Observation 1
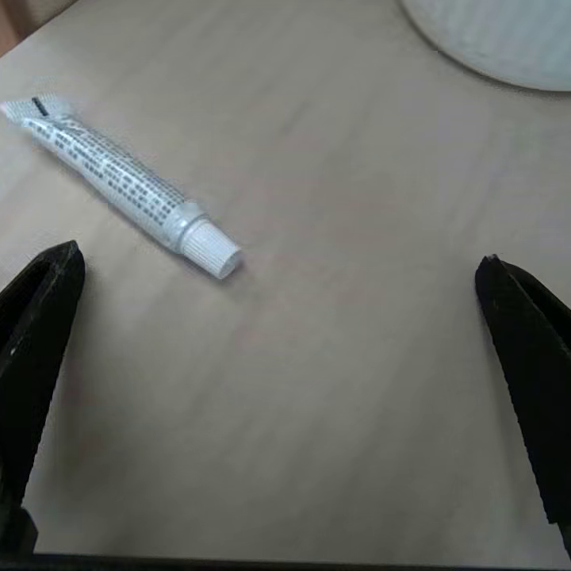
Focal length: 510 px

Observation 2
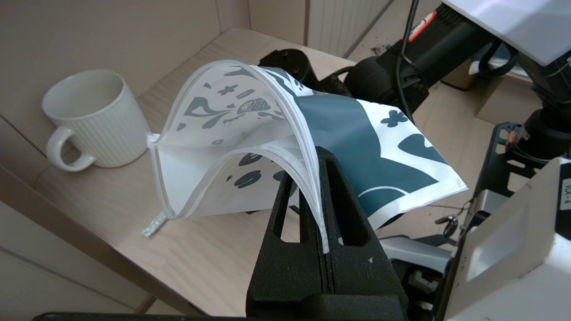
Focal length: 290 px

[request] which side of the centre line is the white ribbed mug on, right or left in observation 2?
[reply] Left.
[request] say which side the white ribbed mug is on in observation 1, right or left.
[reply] Right.
